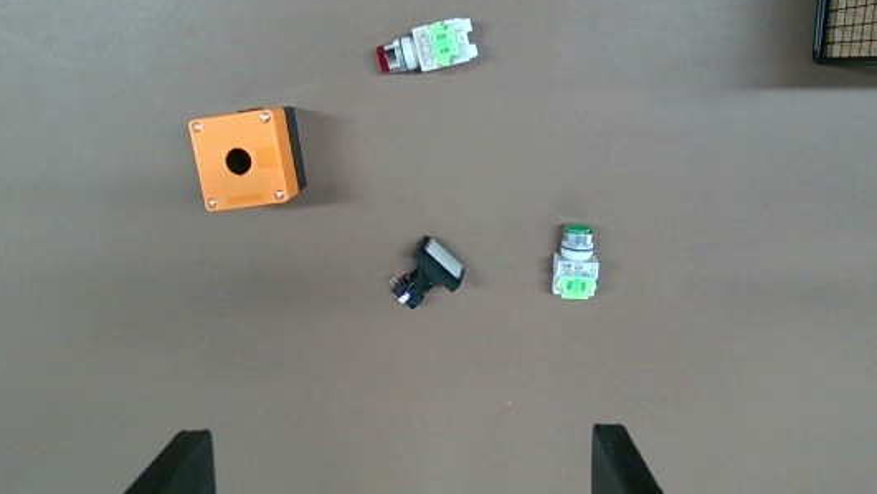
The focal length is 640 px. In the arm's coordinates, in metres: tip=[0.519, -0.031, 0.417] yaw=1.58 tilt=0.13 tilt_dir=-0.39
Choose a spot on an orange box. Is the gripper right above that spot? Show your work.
Orange box: pixel (246, 152)
Going straight down, the gripper lands at: (460, 167)
Offset right in the image ≈ -0.173 m
Offset up in the image ≈ 0.025 m
Image right, in the arm's axes = (cos(yaw), sin(yaw)) = (cos(1.58), sin(1.58)) = (-0.009, 1.000)
Image up, in the arm's axes = (-sin(yaw), cos(yaw)) = (-1.000, -0.009)
Move = offset right * image right + offset up * image up = -0.173 * (-0.009, 1.000) + 0.025 * (-1.000, -0.009) = (-0.023, -0.173) m
Target = tip + move = (0.519, -0.031) + (-0.023, -0.173) = (0.496, -0.204) m
Length of the move = sqrt((-0.023)^2 + (-0.173)^2) = 0.175 m
Lined up (within 0.02 m)? 0.175 >= 0.02, so no
